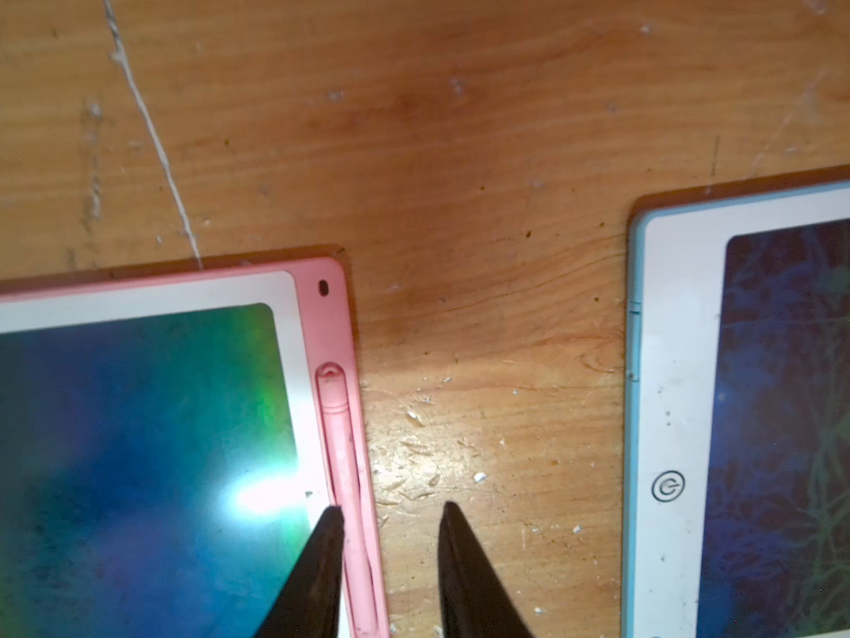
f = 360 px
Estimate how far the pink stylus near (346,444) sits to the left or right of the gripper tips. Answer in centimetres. Close to 1.9 cm to the left.
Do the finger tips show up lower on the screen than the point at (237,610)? No.
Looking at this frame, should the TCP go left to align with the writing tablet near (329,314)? yes
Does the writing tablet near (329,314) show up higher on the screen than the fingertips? Yes.
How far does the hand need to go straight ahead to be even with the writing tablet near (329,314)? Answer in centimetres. Around 4.8 cm forward.
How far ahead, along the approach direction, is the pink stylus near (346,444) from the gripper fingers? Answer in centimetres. Approximately 3.8 cm.
